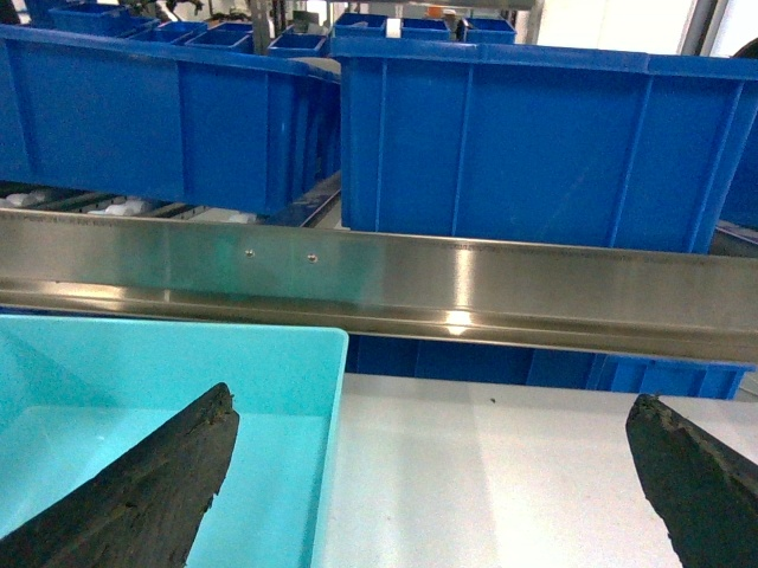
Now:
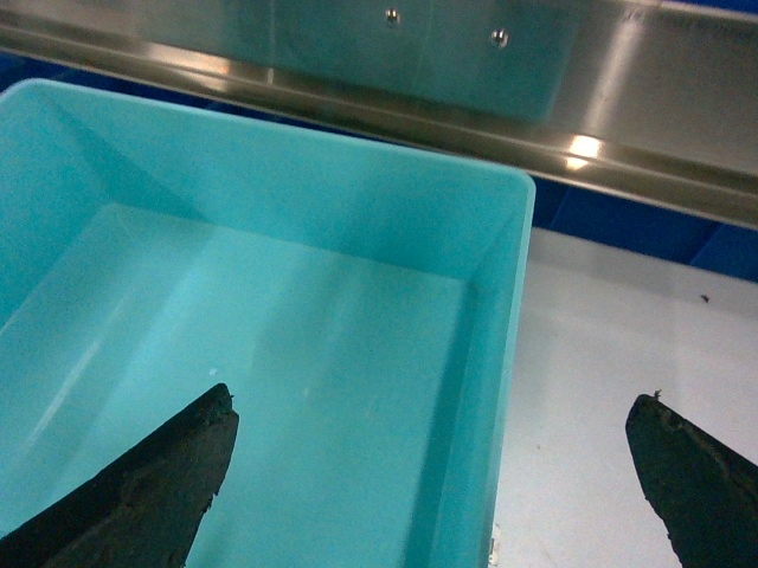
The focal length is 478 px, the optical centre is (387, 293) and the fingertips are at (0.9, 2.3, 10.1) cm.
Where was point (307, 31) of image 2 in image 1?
[193, 265]
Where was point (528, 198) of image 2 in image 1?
[344, 343]
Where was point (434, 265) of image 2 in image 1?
[298, 408]
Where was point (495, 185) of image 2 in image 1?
[323, 339]
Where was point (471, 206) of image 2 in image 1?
[314, 357]
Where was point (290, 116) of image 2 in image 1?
[184, 320]
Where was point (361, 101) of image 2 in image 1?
[234, 304]
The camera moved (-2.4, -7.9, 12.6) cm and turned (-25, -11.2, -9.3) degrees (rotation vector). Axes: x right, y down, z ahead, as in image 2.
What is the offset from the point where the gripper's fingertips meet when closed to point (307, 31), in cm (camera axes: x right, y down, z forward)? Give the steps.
Match in image 1: (193, 265)
Lens distortion: small, but the parallax is too slight for a reliable depth
Depth by eye ~ 27.4 cm
Right of the camera ~ -4.6 cm
Down from the camera ~ -15.2 cm
From the fingertips = (right, down, depth) - fingertips = (-4.6, -15.2, 27.4) - (0.9, 2.3, 10.1) = (-5.5, -17.5, 17.3) cm
Between the fingers? no
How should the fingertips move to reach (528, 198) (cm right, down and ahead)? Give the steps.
Match in image 1: (344, 343)
Lens distortion: small
Without the rotation = (344, 343) rotated by (25, 11.2, 9.3) degrees = (449, 128)
Parallax in x = 449 - 528 = -79 px
Pixels from centre = 449 - 387 = 62 px
Depth = (focal length * move right - pixels from centre * move ahead) / parallax = (478 * (-2.4) - 62 * 12.6) / (-79) = (-1147.2 - 781.2) / (-79) = -1928.4 / (-79) = 24.4 cm
Right of the camera = (x - centre x) * depth / focal length = (528 - 387) * 24.4 / 478 = 7.2 cm
Down from the camera = (y - centre y) * depth / focal length = (198 - 293) * 24.4 / 478 = -4.8 cm
From the fingertips = (right, down, depth) - fingertips = (7.2, -4.8, 24.4) - (0.9, 2.3, 10.1) = (6.3, -7.1, 14.3) cm
Between the fingers? no
